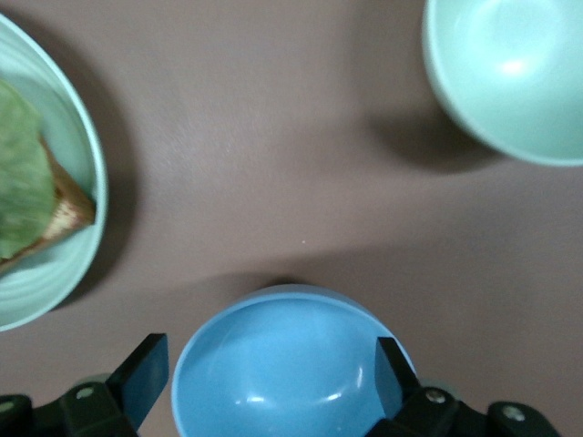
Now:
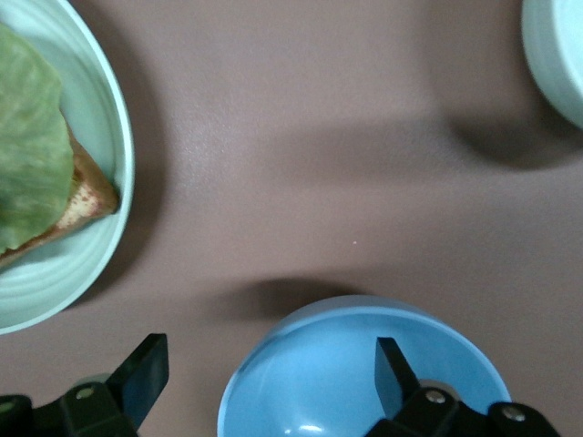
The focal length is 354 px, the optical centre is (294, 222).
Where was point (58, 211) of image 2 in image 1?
[43, 224]
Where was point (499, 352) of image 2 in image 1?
[436, 332]
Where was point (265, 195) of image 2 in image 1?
[223, 203]
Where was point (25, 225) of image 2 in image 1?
[16, 237]
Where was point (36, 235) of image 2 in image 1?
[26, 245]
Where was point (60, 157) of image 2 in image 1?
[41, 179]
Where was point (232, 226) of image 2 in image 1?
[197, 230]
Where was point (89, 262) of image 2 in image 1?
[73, 267]
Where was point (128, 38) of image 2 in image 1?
[98, 73]
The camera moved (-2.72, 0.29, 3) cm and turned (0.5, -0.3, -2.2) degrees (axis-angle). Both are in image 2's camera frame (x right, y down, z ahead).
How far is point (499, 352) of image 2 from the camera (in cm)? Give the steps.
Match in image 1: (436, 332)
Lens distortion: small
Without the rotation = (436, 332) rotated by (-0.5, 0.3, 2.2) degrees = (434, 341)
Disparity in x = 434 - 499 = -65 px
Pixels from centre = 434 - 294 = 140 px
Depth = (focal length × move right - pixels from centre × move ahead) / disparity = (354 × (-2.72) - 140 × 3) / (-65) = (-962.88 - 420) / (-65) = -1382.88 / (-65) = 21.3 cm
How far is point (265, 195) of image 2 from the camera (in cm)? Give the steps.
Match in image 1: (223, 203)
Lens distortion: small
Without the rotation = (223, 203) rotated by (-0.5, 0.3, 2.2) degrees = (226, 203)
Disparity in x = 226 - 265 = -39 px
Pixels from centre = 226 - 294 = -68 px
Depth = (focal length × move right - pixels from centre × move ahead) / disparity = (354 × (-2.72) - (-68) × 3) / (-39) = (-962.88 - (-204)) / (-39) = -758.88 / (-39) = 19.5 cm
